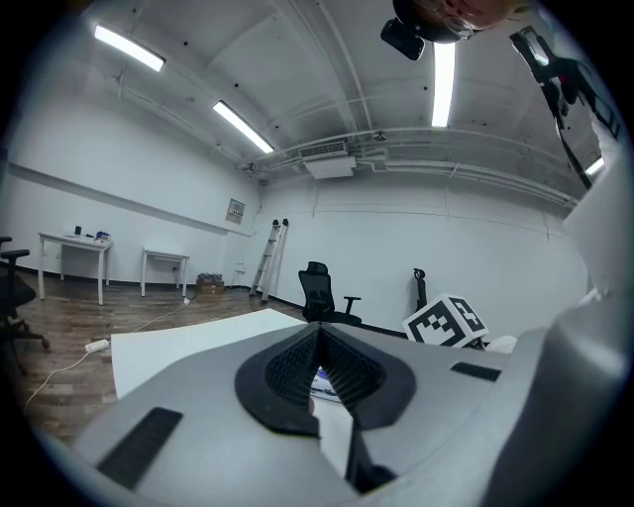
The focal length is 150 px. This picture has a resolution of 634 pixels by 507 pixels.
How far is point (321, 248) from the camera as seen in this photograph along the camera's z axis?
2.885m

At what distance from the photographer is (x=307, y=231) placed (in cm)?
307.7

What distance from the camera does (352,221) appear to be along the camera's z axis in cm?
270.2

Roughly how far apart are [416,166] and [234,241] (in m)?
4.012

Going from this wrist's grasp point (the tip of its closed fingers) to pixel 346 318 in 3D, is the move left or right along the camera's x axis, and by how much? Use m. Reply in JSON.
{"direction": "right", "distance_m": 0.313}

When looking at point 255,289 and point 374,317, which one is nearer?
point 374,317

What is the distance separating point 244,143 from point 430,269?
4178 millimetres

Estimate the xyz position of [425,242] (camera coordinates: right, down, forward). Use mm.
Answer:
(1737, -155, 2113)

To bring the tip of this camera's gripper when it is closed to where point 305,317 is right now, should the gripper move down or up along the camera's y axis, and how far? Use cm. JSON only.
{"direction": "down", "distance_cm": 67.7}

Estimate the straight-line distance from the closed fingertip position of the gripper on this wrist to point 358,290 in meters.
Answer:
2.539

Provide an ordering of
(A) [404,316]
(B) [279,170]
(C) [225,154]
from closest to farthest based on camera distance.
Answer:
(A) [404,316], (C) [225,154], (B) [279,170]

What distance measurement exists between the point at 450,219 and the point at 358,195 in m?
1.690

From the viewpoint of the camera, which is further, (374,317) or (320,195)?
(320,195)

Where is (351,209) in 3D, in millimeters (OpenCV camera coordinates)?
(633, -804, 2743)

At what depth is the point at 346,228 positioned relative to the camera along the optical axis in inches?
107.54

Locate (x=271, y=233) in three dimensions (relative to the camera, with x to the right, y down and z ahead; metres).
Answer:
(-1.038, -0.421, 3.298)

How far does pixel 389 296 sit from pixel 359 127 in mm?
2934

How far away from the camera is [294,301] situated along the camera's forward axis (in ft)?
9.686

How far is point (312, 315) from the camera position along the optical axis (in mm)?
1508

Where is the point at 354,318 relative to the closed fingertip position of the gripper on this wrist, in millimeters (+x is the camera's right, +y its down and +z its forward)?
(406, 708, 1488)

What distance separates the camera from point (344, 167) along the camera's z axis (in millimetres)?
2453

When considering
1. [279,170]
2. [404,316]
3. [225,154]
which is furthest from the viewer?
[279,170]

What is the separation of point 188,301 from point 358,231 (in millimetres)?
3111

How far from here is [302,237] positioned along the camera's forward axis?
10.172 feet

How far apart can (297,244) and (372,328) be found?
84.75 inches

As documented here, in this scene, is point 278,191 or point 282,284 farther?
point 278,191

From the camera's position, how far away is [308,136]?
2.425m
